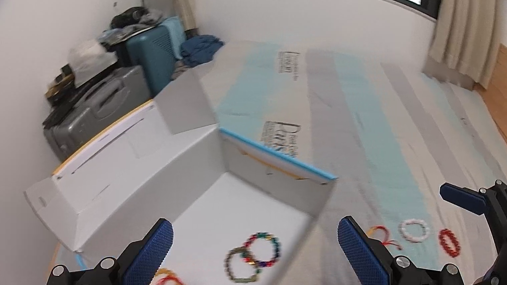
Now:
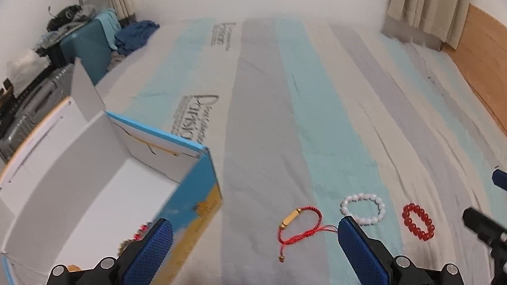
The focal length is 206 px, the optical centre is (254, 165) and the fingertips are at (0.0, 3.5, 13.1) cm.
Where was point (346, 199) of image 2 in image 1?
[404, 222]
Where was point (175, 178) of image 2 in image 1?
[284, 198]
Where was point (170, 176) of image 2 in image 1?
[277, 195]
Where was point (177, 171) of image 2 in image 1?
[289, 192]
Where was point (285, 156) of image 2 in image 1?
[359, 184]
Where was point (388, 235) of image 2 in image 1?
[430, 251]
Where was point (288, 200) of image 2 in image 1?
[365, 220]
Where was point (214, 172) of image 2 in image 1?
[327, 196]
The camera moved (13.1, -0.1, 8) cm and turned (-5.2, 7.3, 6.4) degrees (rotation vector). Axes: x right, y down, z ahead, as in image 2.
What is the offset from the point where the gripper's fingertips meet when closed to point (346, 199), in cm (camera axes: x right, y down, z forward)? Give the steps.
Match in image 1: (404, 222)
Lens distortion: too large to triangulate
Depth by eye: about 30.1 cm
Right of the camera: about 14.7 cm
Down from the camera: about 5.5 cm
Offset = (right, down, depth) - fingertips = (14.7, 5.5, 30.1) - (0.0, 3.5, 13.1) = (14.7, 2.0, 17.0) cm
Would closing now pinch that exact spot? no
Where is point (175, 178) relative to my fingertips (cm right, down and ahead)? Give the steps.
Match in image 1: (284, 198)
Lens distortion: small
With the camera's turn undone = (284, 198) rotated by (5.2, -7.3, -6.4) degrees = (260, 177)
Parallax in x = 260 - 175 = 85 px
Pixels from centre = 260 - 254 = 6 px
Depth = (focal length * move right - pixels from centre * move ahead) / parallax = (206 * 13.1 - 6 * 8) / 85 = (2698.6 - 48) / 85 = 2650.6 / 85 = 31.2 cm
Right of the camera: about -12.7 cm
Down from the camera: about 2.2 cm
Offset = (right, down, depth) - fingertips = (-12.7, 2.2, 31.2) - (0.0, 3.5, 13.1) = (-12.7, -1.3, 18.1) cm
Would closing now pinch that exact spot? no
